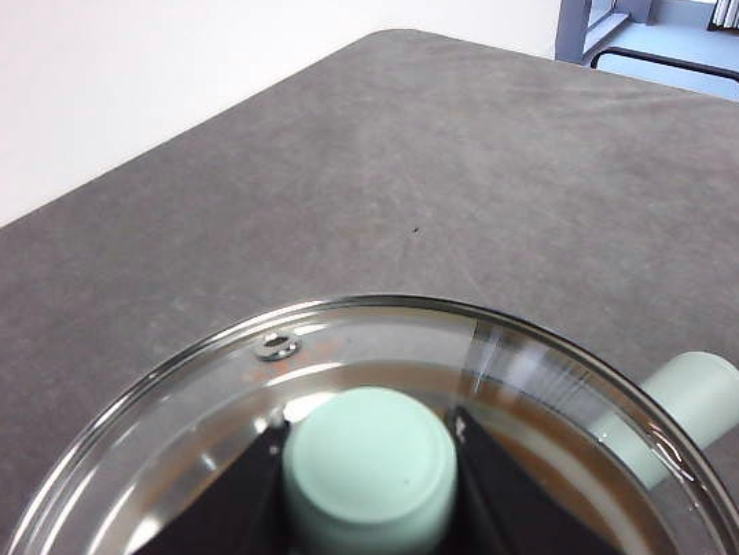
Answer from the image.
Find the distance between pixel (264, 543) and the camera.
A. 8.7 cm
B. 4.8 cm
A. 8.7 cm
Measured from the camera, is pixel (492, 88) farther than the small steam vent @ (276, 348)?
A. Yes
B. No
A. Yes
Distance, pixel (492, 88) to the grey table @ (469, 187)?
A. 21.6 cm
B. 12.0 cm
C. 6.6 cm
A. 21.6 cm
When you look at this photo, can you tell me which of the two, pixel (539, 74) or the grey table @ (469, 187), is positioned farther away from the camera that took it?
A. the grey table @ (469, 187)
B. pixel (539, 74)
B. pixel (539, 74)
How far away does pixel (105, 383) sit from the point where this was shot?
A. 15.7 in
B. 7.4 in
A. 15.7 in
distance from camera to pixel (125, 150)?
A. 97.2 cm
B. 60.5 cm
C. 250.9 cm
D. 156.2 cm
B. 60.5 cm
